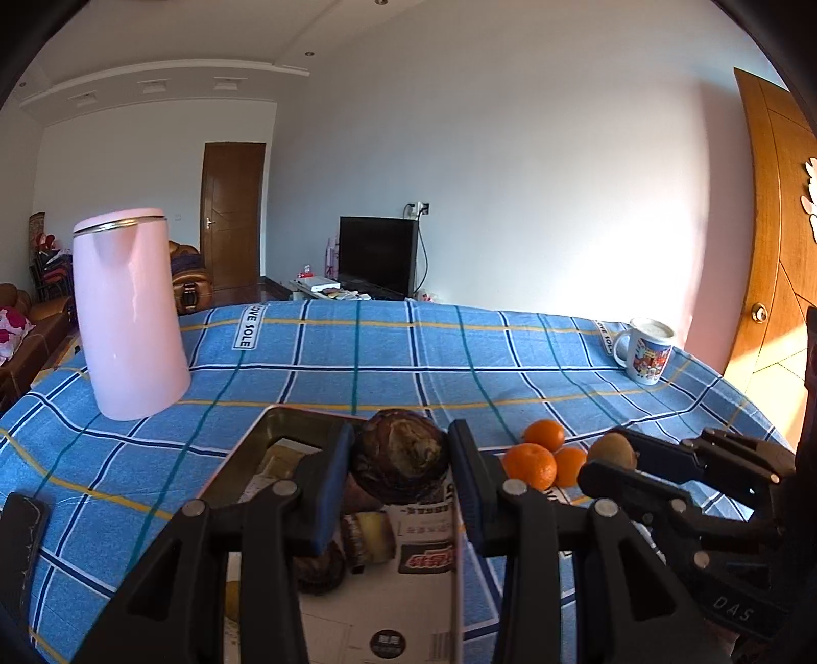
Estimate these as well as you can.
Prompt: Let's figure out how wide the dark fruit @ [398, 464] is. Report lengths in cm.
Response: 3.4 centimetres

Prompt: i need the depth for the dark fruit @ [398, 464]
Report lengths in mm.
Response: 103 millimetres

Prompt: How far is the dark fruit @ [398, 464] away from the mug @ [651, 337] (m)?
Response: 0.505 metres

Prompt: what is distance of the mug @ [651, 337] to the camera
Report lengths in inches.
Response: 15.3 inches

